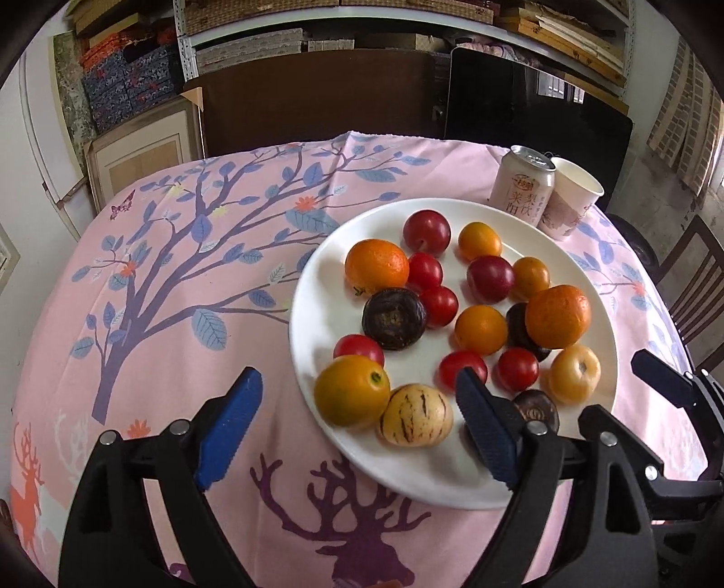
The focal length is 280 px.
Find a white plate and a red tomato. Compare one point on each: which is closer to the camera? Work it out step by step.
White plate: at (446, 474), depth ≈ 12.9 cm
Red tomato: at (350, 343), depth ≈ 15.9 cm
Compare the depths: 12.9 < 15.9
Answer: white plate
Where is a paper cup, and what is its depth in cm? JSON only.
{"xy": [577, 191], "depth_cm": 20.7}
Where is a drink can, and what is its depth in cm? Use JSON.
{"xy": [526, 174], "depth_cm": 21.5}
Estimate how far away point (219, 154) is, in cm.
84.9
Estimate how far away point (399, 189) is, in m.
0.31
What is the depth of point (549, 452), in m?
0.05
